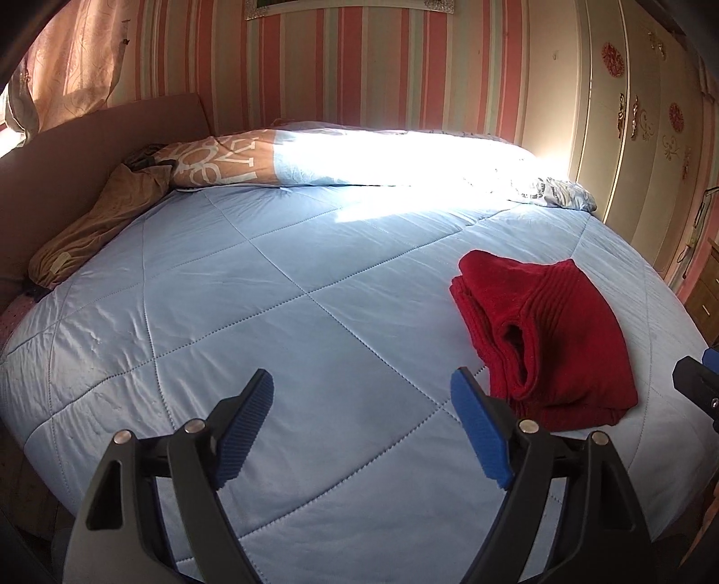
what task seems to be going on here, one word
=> folding
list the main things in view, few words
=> bed, red folded garment, rolled bedding, wardrobe, curtain, gripper
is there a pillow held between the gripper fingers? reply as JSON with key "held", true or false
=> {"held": false}
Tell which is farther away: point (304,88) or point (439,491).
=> point (304,88)
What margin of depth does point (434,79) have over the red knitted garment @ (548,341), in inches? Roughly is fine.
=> 41
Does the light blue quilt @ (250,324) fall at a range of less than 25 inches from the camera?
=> yep
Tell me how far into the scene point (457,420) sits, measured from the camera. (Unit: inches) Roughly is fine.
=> 10
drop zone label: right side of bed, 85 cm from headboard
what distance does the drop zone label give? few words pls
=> 85 cm
